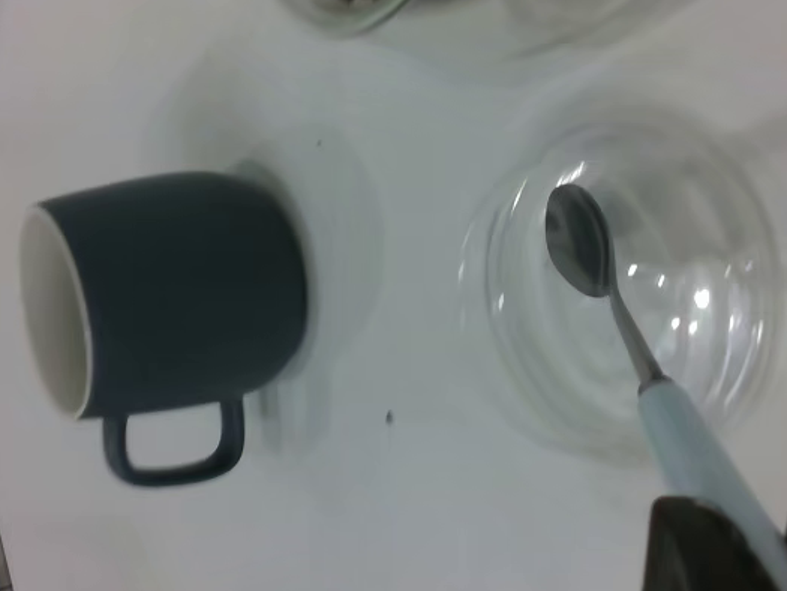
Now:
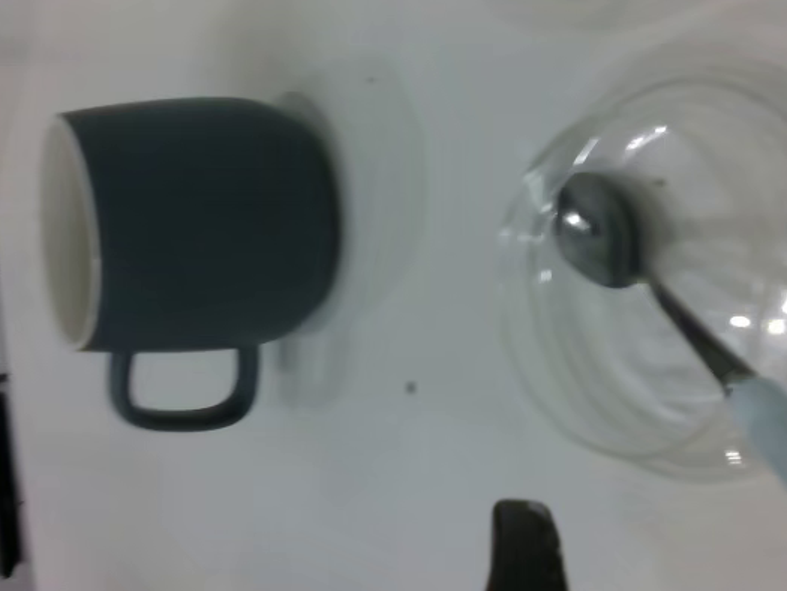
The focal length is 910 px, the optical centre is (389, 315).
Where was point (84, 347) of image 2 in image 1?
[82, 415]
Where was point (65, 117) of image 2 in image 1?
[42, 206]
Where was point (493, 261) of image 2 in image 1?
[452, 294]
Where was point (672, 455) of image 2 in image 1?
[628, 445]
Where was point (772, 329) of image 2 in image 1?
[691, 330]
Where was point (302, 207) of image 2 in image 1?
[270, 265]
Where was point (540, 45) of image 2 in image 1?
[470, 103]
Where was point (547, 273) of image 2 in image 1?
[501, 299]
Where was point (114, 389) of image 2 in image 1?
[110, 452]
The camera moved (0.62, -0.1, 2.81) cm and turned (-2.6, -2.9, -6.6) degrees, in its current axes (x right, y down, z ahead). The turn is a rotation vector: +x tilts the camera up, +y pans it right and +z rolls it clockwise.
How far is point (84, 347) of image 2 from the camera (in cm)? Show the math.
Match in image 1: (82, 415)
Lens distortion: small
Without the rotation = (82, 415) rotated by (2.6, 2.9, 6.6) degrees = (126, 340)
Parallax in x = 126 - 84 = 42 px
Pixels from centre = 126 - 389 = -263 px
Depth = (focal length * move right - pixels from centre * move ahead) / parallax = (910 * 0.62 - (-263) * 2.81) / 42 = (564.2 - (-739.03)) / 42 = 1303.23 / 42 = 31.0 cm
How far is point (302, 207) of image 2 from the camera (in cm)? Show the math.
Match in image 1: (270, 265)
Lens distortion: small
Without the rotation = (270, 265) rotated by (2.6, 2.9, 6.6) degrees = (325, 213)
Parallax in x = 325 - 302 = 23 px
Pixels from centre = 325 - 389 = -64 px
Depth = (focal length * move right - pixels from centre * move ahead) / parallax = (910 * 0.62 - (-64) * 2.81) / 23 = (564.2 - (-179.84)) / 23 = 744.04 / 23 = 32.3 cm
